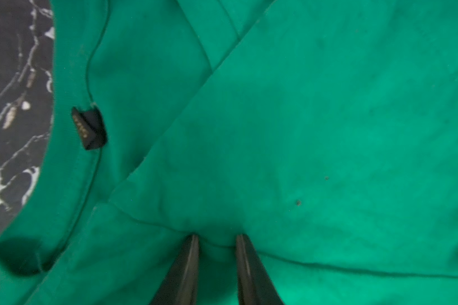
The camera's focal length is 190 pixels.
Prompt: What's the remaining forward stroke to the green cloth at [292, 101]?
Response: 28 mm

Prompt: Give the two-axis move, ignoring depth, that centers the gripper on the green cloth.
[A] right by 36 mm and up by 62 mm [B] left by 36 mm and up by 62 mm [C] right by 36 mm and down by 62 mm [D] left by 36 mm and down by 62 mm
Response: [A] right by 36 mm and up by 62 mm

